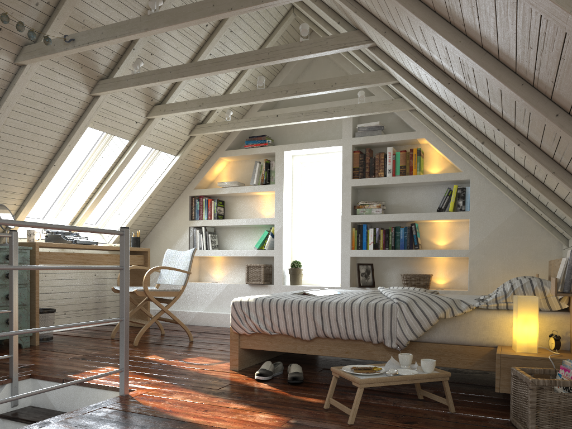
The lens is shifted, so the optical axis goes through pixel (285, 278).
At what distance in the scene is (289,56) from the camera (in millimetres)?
2909

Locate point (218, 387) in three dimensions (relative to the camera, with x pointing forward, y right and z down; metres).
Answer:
(2.59, -0.35, 0.57)

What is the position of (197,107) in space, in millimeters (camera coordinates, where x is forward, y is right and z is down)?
(3902, -703, -1357)

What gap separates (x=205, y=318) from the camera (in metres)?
5.18

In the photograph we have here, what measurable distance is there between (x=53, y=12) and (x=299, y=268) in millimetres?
2859

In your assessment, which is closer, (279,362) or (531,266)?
(279,362)

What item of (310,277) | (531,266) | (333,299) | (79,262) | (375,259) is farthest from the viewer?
(310,277)

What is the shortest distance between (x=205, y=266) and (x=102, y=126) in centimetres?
200

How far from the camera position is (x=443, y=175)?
4.22m

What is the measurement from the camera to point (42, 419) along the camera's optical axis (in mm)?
2600

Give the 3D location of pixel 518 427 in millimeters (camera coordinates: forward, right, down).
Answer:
(1958, 927, 593)

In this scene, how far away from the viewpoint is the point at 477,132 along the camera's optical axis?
253cm

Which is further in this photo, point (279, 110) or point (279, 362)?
point (279, 110)

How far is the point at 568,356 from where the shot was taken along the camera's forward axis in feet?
6.91

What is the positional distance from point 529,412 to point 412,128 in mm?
3184

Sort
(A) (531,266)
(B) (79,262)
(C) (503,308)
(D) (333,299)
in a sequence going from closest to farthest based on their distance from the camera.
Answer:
(C) (503,308)
(D) (333,299)
(A) (531,266)
(B) (79,262)

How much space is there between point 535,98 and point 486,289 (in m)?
2.97

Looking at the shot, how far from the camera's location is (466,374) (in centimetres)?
297

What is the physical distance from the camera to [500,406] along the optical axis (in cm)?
230

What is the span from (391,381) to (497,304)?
766 mm

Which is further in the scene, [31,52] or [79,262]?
[79,262]

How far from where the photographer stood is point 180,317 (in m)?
5.31

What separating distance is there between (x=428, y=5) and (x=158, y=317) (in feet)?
10.1
